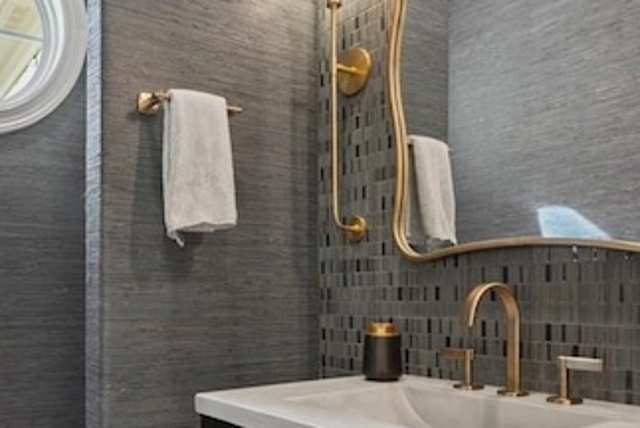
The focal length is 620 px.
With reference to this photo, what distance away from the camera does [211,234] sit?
1586 mm

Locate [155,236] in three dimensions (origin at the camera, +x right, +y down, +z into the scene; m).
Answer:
(-0.40, 0.06, 1.49)

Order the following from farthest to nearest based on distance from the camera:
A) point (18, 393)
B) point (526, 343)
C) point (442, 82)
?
point (18, 393)
point (442, 82)
point (526, 343)

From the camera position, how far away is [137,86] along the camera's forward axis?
4.90ft

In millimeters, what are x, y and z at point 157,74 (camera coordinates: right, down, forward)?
(-400, -335, 1530)

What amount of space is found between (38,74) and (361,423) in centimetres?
208

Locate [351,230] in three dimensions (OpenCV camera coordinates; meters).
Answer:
(0.08, 0.05, 1.69)

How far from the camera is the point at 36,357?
2226mm

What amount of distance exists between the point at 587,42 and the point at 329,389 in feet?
2.72

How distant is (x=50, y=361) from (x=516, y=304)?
1.79 metres

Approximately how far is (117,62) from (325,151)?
0.63 m

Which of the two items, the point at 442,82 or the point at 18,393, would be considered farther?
the point at 18,393

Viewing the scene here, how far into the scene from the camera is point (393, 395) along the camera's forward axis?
4.37 feet

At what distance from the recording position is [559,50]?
4.27 ft

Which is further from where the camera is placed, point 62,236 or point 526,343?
point 62,236

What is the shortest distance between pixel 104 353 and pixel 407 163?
85 centimetres

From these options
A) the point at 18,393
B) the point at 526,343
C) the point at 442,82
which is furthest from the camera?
the point at 18,393

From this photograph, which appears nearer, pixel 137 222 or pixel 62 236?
pixel 137 222

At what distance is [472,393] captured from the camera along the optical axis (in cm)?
125

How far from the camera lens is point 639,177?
1160 mm

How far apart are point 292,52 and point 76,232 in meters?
1.17

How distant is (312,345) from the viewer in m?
1.76

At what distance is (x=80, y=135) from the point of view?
245cm
